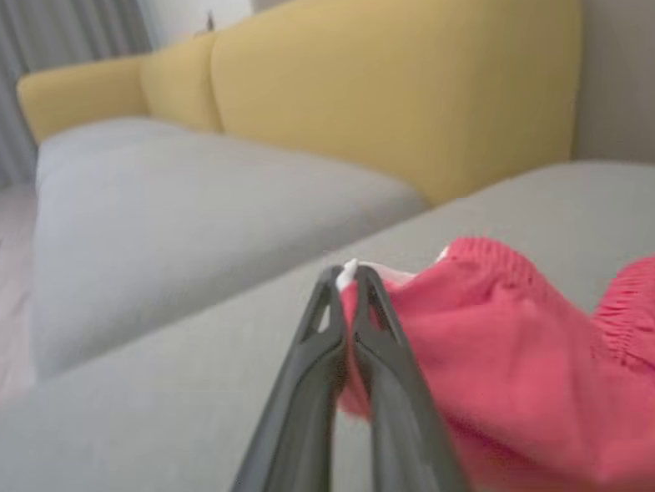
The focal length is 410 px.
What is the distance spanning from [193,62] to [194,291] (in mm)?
1299

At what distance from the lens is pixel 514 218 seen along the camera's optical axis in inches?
15.50

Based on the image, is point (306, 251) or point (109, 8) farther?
point (109, 8)

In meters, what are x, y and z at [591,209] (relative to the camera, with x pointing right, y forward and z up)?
(0.261, 0.388, 0.037)

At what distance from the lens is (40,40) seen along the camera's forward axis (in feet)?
9.15

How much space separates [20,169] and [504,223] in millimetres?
3480

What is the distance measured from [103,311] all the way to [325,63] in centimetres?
62.9

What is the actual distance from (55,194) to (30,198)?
76.32 inches

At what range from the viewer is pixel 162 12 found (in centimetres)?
265.4

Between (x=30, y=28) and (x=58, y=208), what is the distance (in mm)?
2793

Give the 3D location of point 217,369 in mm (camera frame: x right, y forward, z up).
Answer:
(-70, 262, -79)

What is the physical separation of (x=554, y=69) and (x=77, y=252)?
0.78m

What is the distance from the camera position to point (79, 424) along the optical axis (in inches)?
9.50

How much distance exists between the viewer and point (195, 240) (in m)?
0.53

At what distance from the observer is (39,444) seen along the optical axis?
232 mm

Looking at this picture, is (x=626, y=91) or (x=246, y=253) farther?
(x=626, y=91)

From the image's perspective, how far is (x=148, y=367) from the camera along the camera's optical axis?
281 millimetres

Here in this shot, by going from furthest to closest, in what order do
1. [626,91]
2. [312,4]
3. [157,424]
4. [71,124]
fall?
[71,124]
[312,4]
[626,91]
[157,424]

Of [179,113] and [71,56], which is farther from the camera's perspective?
[71,56]

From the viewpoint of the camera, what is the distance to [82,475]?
205mm

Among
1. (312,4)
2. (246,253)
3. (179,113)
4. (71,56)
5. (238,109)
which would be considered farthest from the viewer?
(71,56)

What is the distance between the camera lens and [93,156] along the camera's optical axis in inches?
48.59

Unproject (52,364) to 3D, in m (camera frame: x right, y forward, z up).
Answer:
(-0.291, 0.438, -0.126)
